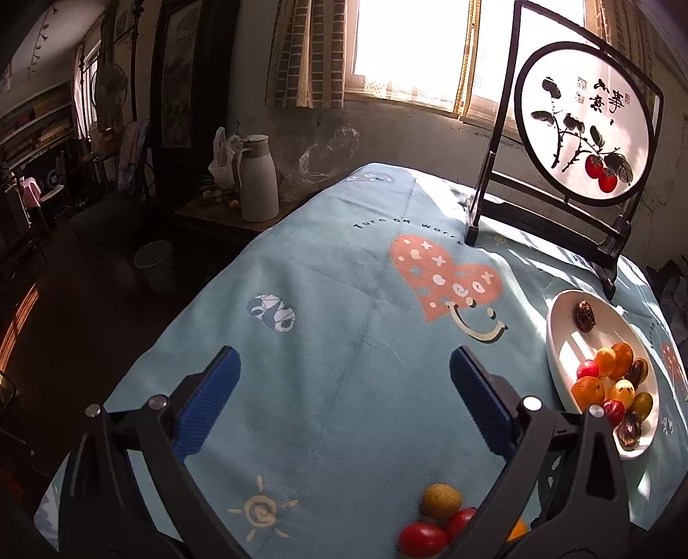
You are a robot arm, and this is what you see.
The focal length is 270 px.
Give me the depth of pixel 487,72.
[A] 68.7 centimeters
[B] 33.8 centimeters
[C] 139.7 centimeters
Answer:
[A]
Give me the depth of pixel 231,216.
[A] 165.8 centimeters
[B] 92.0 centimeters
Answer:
[B]
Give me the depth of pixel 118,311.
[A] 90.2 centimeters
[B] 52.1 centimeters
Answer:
[A]
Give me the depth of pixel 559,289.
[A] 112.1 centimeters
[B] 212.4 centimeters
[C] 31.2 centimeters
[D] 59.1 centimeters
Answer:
[C]
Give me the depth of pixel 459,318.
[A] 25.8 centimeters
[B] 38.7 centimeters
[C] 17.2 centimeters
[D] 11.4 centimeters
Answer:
[A]
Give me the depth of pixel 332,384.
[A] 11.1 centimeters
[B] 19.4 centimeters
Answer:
[B]
